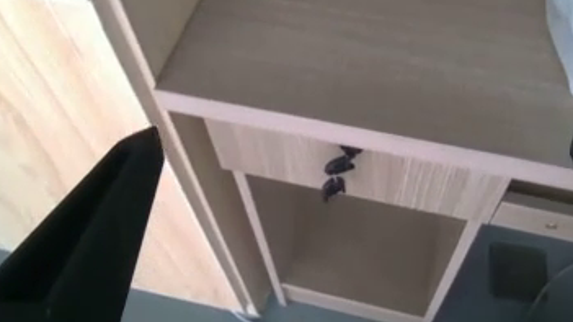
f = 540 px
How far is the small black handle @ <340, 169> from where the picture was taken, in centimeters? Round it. Roughly 44 centimeters.
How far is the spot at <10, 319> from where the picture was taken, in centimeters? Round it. Roughly 8 centimeters.
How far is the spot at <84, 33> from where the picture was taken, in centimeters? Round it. Roughly 37 centimeters.
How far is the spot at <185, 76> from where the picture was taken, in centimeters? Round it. Roughly 45 centimeters.
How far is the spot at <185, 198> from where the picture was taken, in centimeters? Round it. Roughly 57 centimeters.
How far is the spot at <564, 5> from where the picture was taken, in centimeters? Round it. Roughly 40 centimeters.
